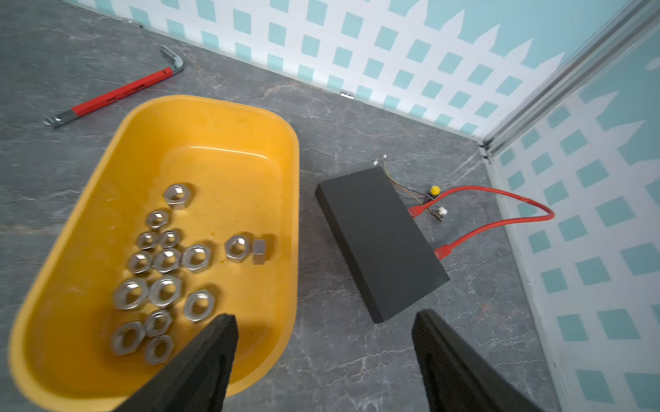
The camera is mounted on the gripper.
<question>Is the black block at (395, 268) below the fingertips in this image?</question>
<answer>No.</answer>
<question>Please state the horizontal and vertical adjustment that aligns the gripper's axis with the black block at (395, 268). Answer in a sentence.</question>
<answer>Aligning the claw with the black block at (395, 268) in the gripper's frame takes 0.077 m right and 0.089 m down.</answer>
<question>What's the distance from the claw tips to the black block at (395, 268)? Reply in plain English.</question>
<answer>Straight-line range from the fingertips to the black block at (395, 268): 0.182 m.</answer>
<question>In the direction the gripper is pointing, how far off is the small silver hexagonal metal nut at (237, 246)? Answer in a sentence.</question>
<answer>Only counting the approach direction, the small silver hexagonal metal nut at (237, 246) is forward of the fingertip plane by 0.138 m.</answer>
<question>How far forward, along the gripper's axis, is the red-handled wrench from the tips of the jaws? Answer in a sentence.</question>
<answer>The axial distance from the jaws to the red-handled wrench is 0.229 m.</answer>
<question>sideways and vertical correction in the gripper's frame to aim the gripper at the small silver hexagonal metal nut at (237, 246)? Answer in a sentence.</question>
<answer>The sideways and vertical offset from the gripper's axis to the small silver hexagonal metal nut at (237, 246) is 0.096 m left and 0.062 m down.</answer>
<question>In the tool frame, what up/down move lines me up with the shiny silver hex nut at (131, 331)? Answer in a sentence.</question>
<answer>The up/down offset of the shiny silver hex nut at (131, 331) from the tool axis, in the gripper's own frame, is 0.087 m down.</answer>
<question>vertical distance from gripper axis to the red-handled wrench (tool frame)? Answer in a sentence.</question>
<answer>In the wrist view, the vertical jog that puts the tool tip in line with the red-handled wrench is 0.059 m up.</answer>
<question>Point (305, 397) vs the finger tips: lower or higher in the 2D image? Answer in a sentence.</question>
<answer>In the 2D image, point (305, 397) appears lower than the finger tips.</answer>
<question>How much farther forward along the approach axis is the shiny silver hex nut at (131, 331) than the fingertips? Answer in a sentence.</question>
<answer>The along-axis distance from the fingertips to the shiny silver hex nut at (131, 331) works out to 0.062 m.</answer>
